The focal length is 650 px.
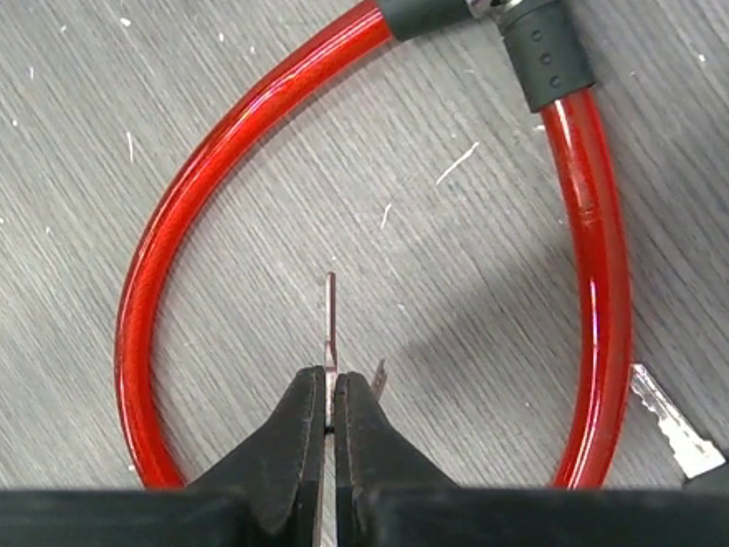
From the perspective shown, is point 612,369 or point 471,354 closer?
point 612,369

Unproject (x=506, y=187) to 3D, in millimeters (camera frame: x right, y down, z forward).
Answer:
(40, -24, 188)

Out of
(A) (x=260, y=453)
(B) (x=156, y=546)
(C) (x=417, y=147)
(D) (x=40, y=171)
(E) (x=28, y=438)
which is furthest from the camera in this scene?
(E) (x=28, y=438)

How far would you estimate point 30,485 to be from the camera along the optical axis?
0.273 metres

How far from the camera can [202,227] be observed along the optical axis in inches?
8.74

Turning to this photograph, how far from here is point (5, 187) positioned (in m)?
0.247

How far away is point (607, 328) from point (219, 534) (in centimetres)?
15.5

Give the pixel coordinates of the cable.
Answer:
(200, 151)

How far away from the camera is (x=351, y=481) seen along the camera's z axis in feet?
0.271

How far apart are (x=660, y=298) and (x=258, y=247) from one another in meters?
0.123

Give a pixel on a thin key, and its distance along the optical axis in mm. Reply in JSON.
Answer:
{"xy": [329, 318], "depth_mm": 210}

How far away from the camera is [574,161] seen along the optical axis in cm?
16.7

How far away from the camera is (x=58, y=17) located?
0.739ft

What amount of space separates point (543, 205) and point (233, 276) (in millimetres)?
103

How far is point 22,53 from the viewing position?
23.3cm

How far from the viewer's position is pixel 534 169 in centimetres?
18.5

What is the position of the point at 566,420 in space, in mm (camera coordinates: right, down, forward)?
(60, 44, 195)

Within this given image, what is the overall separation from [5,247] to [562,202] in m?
0.209

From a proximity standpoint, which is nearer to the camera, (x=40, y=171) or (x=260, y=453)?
(x=260, y=453)
